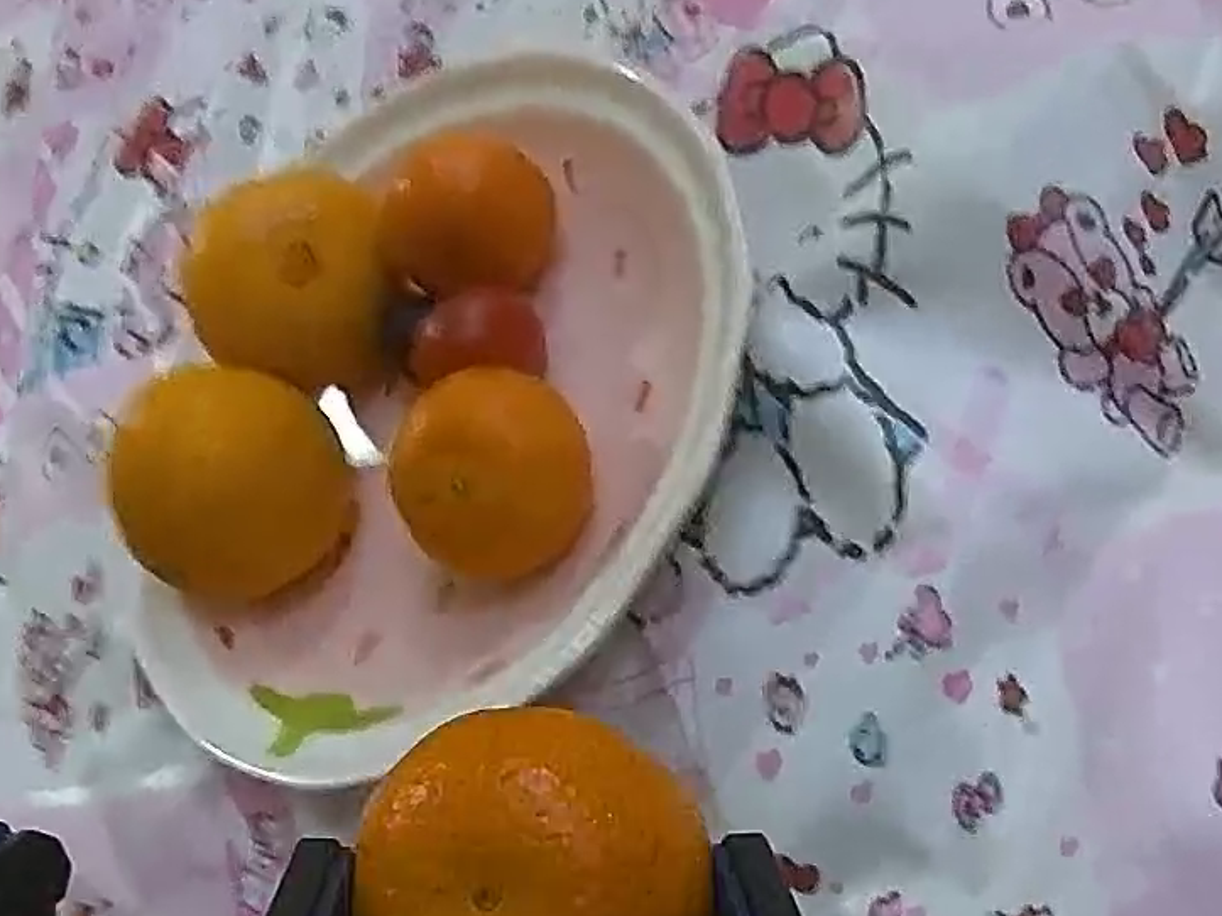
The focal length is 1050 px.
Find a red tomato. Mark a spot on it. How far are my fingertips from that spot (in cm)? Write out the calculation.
Where the fingertips would meet: at (540, 892), depth ~ 12.9 cm
Red tomato: at (492, 328), depth ~ 23.6 cm
Ahead = object depth - fingertip depth = 23.6 - 12.9 = 10.7 cm
Right of the fingertips ~ -1.0 cm
Down from the fingertips ~ -10.0 cm
Distance = sqrt(ahead**2 + right**2 + down**2) = sqrt(10.7**2 + (-1.0)**2 + (-10.0)**2) = 14.7 cm
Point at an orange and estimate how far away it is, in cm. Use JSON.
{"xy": [531, 899], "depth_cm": 10.3}
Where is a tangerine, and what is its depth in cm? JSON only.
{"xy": [230, 489], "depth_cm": 24.0}
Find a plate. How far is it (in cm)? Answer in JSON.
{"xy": [315, 687], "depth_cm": 25.6}
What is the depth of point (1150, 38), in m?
0.163
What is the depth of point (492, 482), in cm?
21.1
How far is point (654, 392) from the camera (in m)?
0.226
